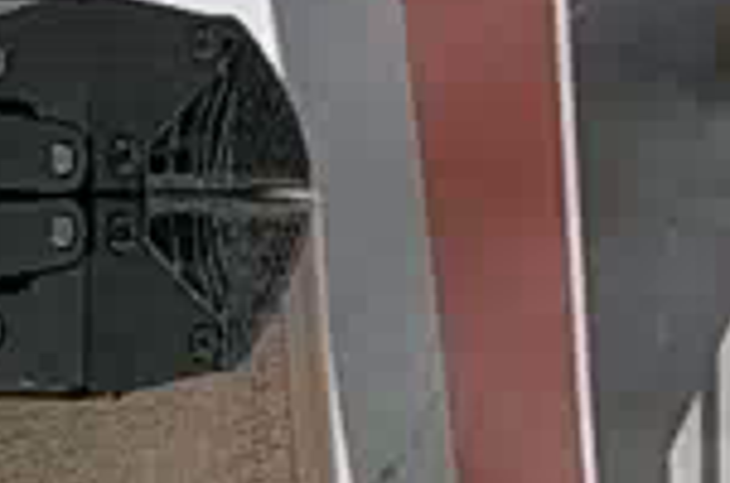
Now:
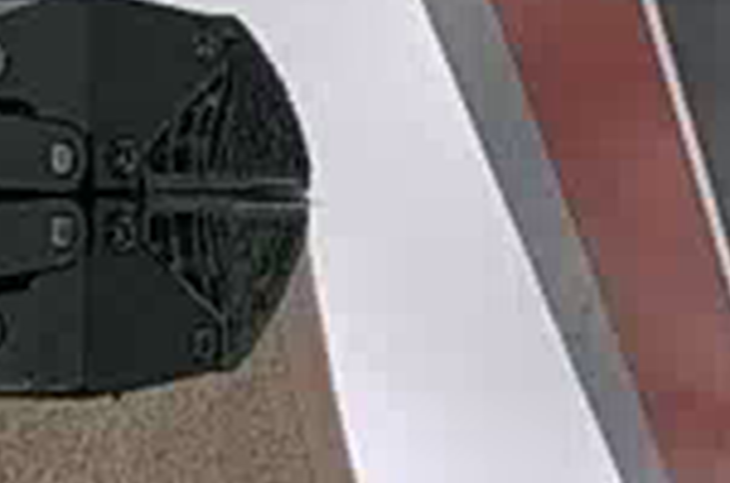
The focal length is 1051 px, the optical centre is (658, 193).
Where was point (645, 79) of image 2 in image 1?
[546, 200]
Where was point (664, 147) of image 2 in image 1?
[549, 268]
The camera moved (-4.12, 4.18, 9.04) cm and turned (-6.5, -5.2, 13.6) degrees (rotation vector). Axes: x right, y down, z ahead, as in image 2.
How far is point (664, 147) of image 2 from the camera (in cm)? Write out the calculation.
Match in image 1: (549, 268)
Lens distortion: small
With the camera's turn undone = (549, 268) rotated by (6.5, 5.2, -13.6) degrees = (651, 162)
Parallax in y = 162 − 147 = 15 px
Pixels from centre = 162 − 193 = -31 px
Depth = (focal length × move down − pixels from centre × move ahead) / parallax = (1051 × 4.18 − (-31) × 9.04) / 15 = (4393.18 − (-280.24)) / 15 = 4673.42 / 15 = 311.6 cm
